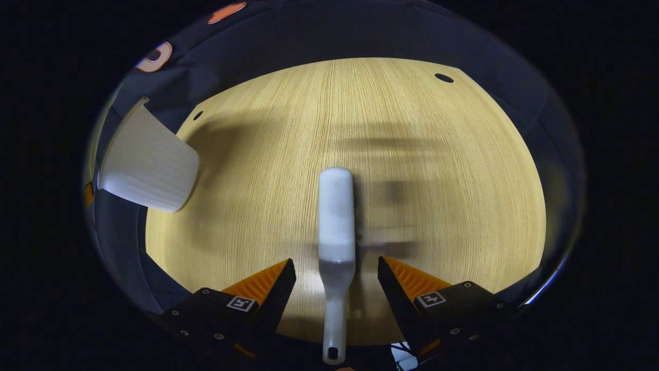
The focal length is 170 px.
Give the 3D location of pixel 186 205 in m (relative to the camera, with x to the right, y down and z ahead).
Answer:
(-0.278, 0.042, 0.235)

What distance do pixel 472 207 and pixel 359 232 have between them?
0.149 metres

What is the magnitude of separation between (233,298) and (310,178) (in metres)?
0.169

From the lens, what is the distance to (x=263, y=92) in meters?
0.324

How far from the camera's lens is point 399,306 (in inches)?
2.99

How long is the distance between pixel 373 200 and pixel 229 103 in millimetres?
449

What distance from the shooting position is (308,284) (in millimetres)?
156

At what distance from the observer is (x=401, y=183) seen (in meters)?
0.182

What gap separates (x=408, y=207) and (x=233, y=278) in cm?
25.0

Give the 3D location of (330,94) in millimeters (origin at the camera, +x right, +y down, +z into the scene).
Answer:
(2, -193, 270)

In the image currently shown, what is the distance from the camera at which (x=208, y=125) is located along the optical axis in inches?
12.71

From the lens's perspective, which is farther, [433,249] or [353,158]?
[353,158]

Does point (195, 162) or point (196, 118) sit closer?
point (195, 162)

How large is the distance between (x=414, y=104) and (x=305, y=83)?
23.3 cm

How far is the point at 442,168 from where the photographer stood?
0.585ft

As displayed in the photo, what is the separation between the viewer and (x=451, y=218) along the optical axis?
0.503 ft

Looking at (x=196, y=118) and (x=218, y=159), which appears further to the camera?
(x=196, y=118)

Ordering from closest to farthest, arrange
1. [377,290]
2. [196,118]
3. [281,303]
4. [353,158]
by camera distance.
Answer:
[281,303], [377,290], [353,158], [196,118]

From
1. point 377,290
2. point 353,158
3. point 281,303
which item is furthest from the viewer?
point 353,158

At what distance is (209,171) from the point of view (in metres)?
0.251

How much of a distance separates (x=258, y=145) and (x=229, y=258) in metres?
0.202

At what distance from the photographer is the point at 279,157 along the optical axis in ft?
0.750

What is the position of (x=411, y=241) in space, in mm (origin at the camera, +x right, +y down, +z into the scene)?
(88, 68, 155)
